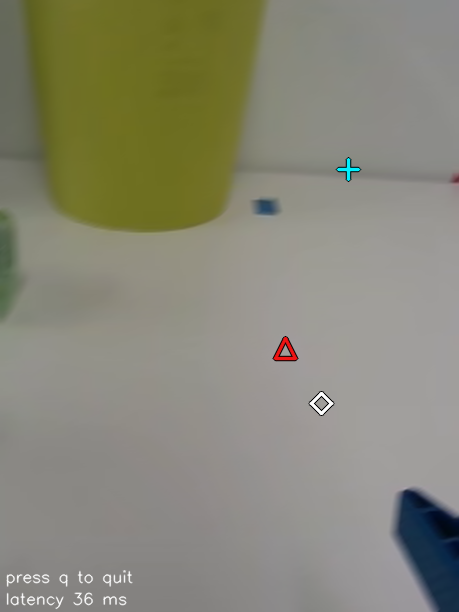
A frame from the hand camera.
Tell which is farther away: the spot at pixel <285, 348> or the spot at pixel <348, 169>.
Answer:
the spot at pixel <348, 169>
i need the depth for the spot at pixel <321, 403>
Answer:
32.3 centimeters
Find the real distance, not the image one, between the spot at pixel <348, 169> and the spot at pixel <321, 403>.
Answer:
40.7 centimeters
